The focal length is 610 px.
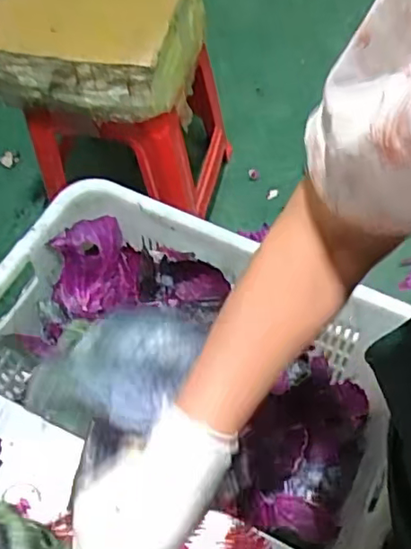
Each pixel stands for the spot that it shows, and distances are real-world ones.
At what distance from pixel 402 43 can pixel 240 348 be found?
0.222 metres

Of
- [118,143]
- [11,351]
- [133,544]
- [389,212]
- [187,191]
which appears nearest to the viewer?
[389,212]

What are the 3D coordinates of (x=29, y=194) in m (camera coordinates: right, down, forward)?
(-0.414, -0.188, 1.438)

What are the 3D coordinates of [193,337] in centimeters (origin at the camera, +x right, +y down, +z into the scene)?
(-1.0, 5.4, 52.1)

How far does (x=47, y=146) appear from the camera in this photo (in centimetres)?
116.0

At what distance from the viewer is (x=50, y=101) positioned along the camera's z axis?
1.014m

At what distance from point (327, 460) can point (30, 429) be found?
509 millimetres

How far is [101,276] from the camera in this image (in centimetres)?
92.6

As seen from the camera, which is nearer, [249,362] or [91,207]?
[249,362]

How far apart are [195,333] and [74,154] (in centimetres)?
74.1

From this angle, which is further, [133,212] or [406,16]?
[133,212]

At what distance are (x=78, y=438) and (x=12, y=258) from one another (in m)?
0.390

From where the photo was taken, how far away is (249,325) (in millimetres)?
404

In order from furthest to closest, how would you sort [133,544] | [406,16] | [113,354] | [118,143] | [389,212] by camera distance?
1. [118,143]
2. [113,354]
3. [133,544]
4. [389,212]
5. [406,16]

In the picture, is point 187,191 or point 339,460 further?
point 187,191

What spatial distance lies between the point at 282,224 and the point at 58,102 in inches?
28.89

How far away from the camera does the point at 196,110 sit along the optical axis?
130.6 cm

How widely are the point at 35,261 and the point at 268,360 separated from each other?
0.542 meters

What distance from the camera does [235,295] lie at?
1.316ft

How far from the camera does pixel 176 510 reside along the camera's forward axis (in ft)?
1.370

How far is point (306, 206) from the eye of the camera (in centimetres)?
36.2

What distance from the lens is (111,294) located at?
3.084 ft

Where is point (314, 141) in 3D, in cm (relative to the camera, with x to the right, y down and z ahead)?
(6.1, -7.4, 33.7)
